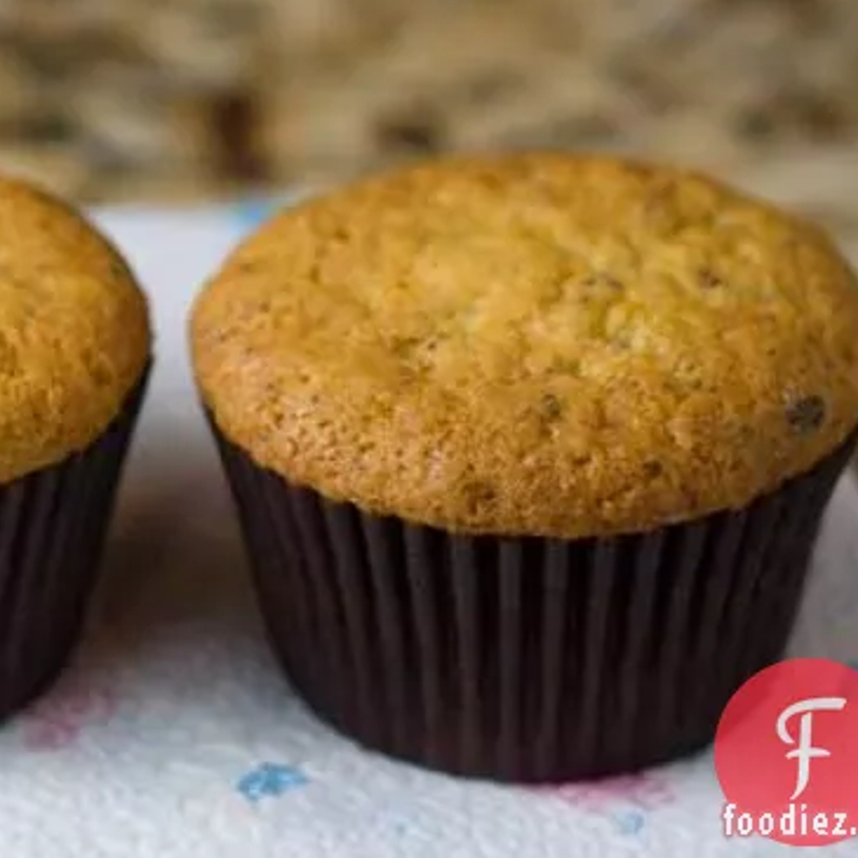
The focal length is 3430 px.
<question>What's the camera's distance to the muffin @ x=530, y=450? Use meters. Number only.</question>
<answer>0.337</answer>
